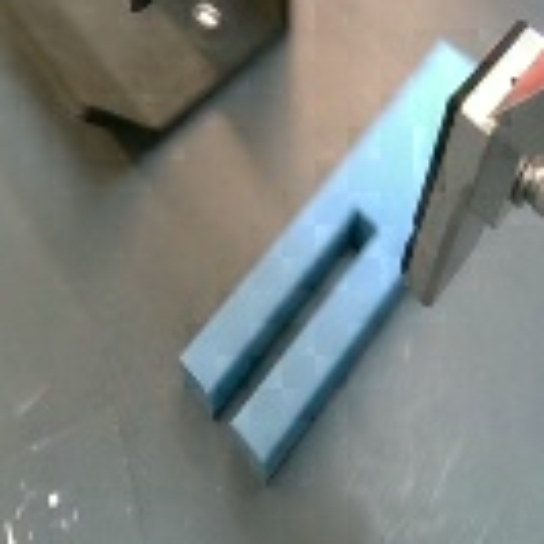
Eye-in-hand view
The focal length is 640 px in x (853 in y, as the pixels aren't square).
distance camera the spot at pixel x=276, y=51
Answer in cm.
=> It's roughly 29.1 centimeters from the lens.
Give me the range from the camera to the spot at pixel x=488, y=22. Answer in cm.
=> Roughly 29.6 centimeters.
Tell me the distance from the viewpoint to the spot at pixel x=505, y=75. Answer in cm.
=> 10.6 centimeters from the camera.
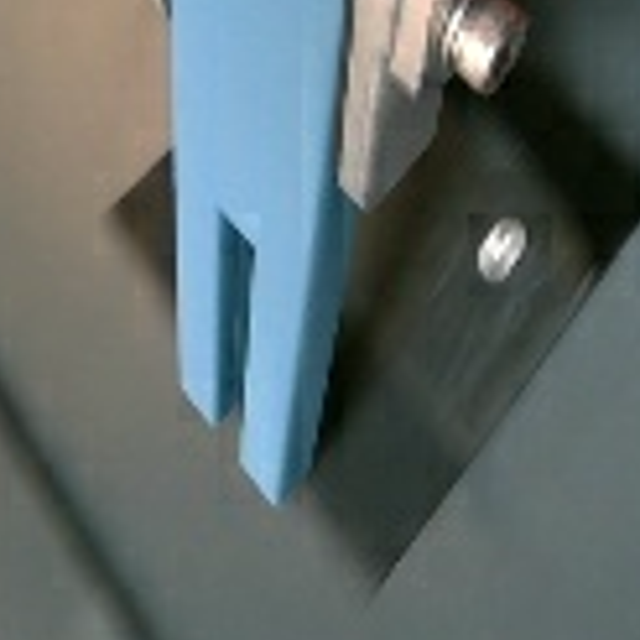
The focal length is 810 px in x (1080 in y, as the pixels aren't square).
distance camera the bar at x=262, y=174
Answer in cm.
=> It's roughly 15.5 centimeters from the lens.
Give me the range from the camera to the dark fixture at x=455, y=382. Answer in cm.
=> Roughly 24.4 centimeters.
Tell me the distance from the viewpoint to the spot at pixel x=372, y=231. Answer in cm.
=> 24.7 centimeters from the camera.
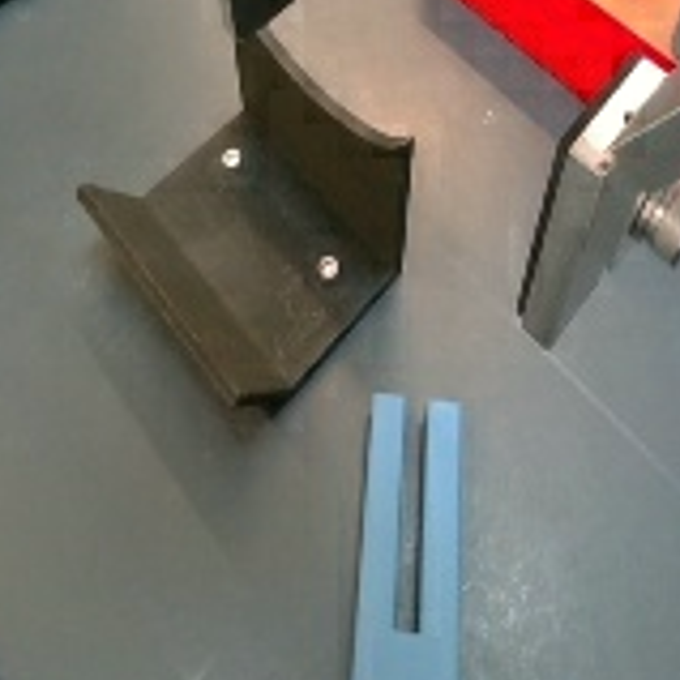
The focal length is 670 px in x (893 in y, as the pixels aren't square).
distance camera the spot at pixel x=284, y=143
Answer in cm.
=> It's roughly 35.8 centimeters from the lens.
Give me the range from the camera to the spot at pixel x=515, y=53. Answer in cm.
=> Roughly 40.7 centimeters.
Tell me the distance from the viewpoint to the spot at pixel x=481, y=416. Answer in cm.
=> 31.2 centimeters from the camera.
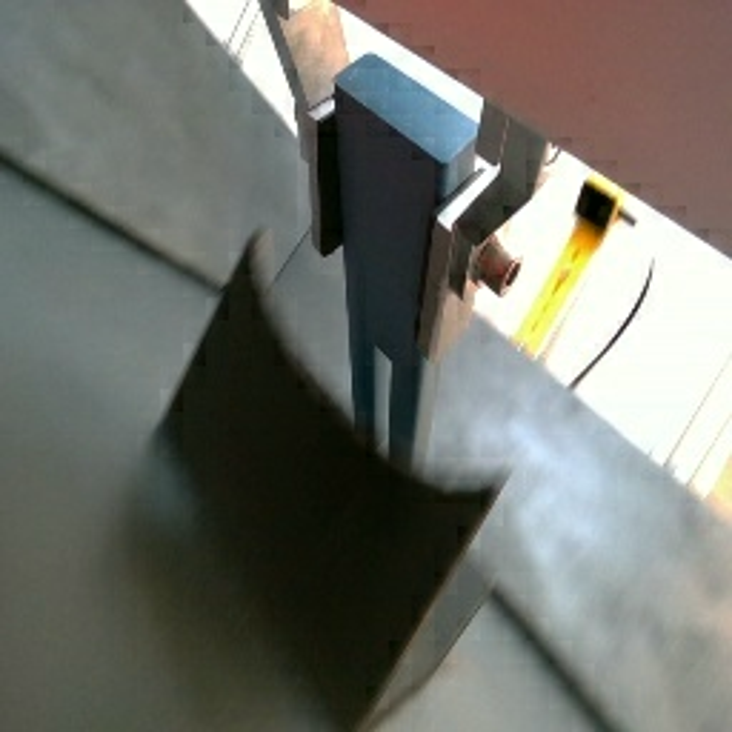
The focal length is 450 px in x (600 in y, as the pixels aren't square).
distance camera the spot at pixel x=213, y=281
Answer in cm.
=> It's roughly 43.1 centimeters from the lens.
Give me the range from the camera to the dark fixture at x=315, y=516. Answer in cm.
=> Roughly 14.5 centimeters.
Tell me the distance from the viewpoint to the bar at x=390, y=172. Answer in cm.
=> 12.4 centimeters from the camera.
